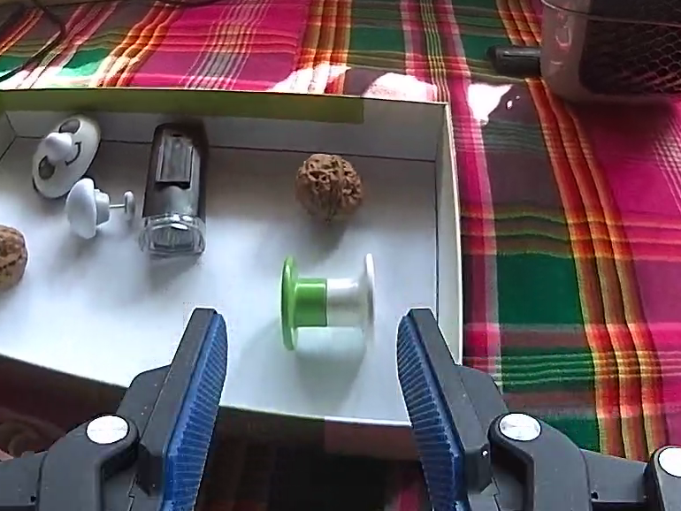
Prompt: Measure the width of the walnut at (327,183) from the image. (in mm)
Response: I'd put it at 28 millimeters.

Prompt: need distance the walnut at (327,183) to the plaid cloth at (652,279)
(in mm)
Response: That's roughly 151 millimeters.

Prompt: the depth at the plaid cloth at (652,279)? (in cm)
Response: 20.3 centimeters.

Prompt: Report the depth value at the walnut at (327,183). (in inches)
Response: 8.6 inches.

